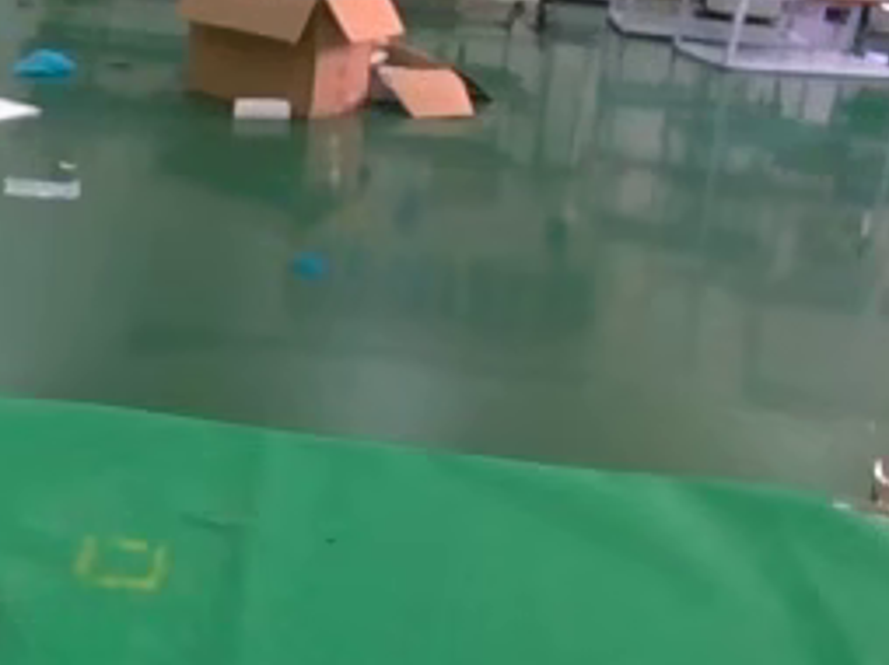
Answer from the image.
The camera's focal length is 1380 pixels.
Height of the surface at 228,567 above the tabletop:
0.000 m
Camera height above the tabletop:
0.363 m
